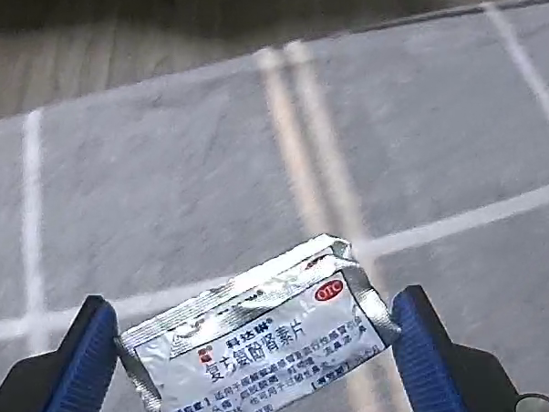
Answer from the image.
i wonder if the foil sachet at 253,356 is wider than 2.5 inches
Yes or no?
No.
What's the depth of the foil sachet at 253,356 in this frame? No need to be exact.
About 4 inches.
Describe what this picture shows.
A gripper with two blue and black fingers holds a silver medicine packet with Chinese writing above a grey surface crossed by pale lines.
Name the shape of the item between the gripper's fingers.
Flat and roughly rectangular
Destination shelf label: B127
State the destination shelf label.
B127
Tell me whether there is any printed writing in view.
Yes, there is printed writing on the silver packet.
